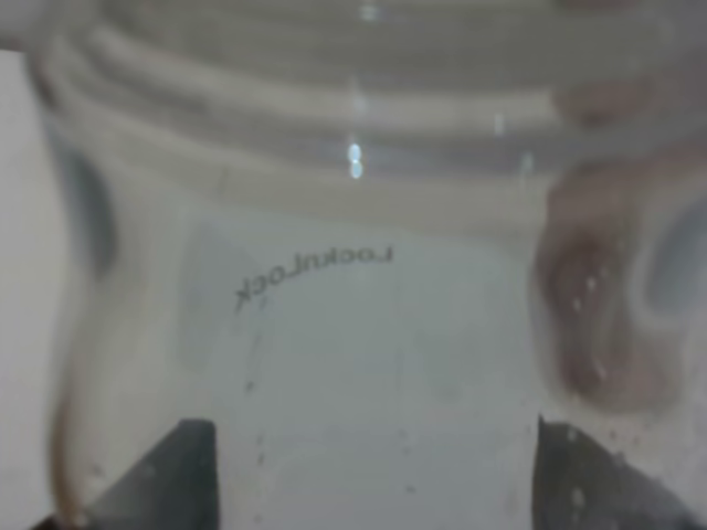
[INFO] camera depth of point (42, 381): 241 mm
